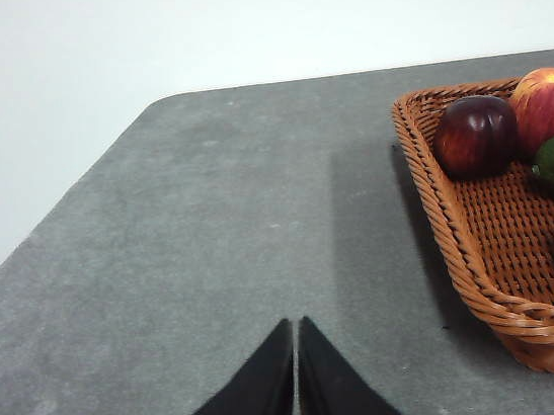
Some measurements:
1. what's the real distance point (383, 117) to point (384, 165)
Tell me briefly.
Roughly 12.1 centimetres in a straight line.
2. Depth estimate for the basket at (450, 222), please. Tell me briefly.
Estimated at 24.8 centimetres.
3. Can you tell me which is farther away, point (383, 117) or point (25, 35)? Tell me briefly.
Point (25, 35), I'd say.
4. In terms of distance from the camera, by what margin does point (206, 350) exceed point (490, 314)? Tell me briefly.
Around 8.5 centimetres, I think.
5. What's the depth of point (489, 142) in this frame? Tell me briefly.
Somewhere near 33.7 centimetres.
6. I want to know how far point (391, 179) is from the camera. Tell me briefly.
Somewhere near 40.9 centimetres.
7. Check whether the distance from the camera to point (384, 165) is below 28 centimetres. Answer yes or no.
No
